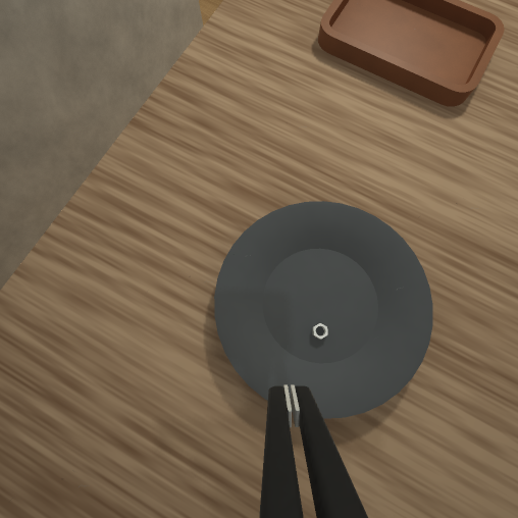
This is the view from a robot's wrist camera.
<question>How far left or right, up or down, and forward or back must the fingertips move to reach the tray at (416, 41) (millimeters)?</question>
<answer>Right 134 millimeters; up 220 millimeters; forward 208 millimeters</answer>
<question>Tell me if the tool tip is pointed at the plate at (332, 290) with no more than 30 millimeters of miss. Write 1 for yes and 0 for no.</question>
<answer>0</answer>
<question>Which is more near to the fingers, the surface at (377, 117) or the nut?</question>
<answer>The nut</answer>
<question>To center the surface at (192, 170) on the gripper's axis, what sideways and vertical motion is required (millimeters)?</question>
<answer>Left 65 millimeters; up 100 millimeters</answer>
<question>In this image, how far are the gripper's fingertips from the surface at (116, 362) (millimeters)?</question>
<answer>About 151 millimeters</answer>
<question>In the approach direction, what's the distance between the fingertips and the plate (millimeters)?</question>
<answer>About 111 millimeters</answer>
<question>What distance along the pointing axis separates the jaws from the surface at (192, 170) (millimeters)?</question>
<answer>About 158 millimeters</answer>
